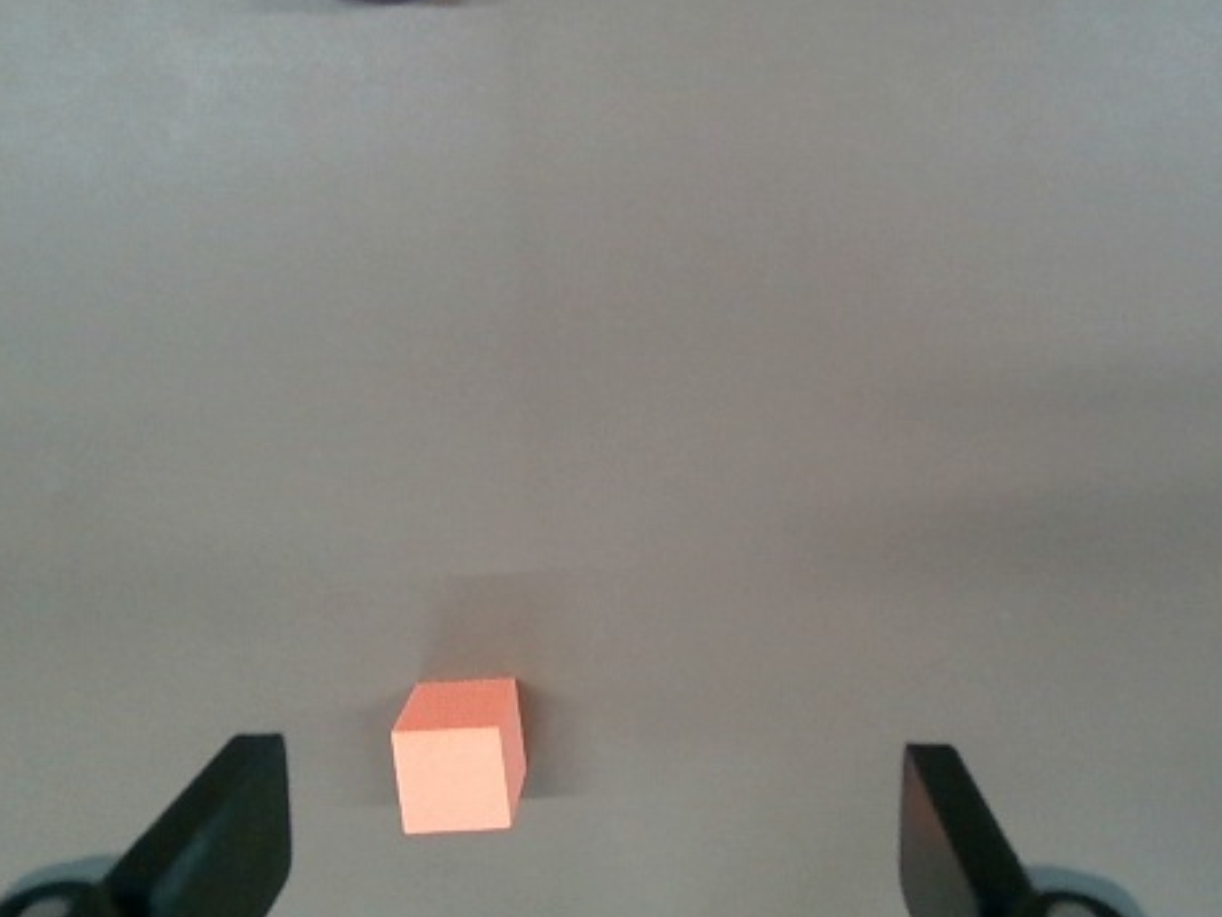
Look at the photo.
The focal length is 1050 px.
Input: At which pixel can you see an orange block, and how far away, in metres? Return JSON.
Output: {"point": [457, 756], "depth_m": 0.574}
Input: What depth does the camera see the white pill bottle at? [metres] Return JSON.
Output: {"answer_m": null}
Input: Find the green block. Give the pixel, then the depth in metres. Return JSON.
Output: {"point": null, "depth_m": null}
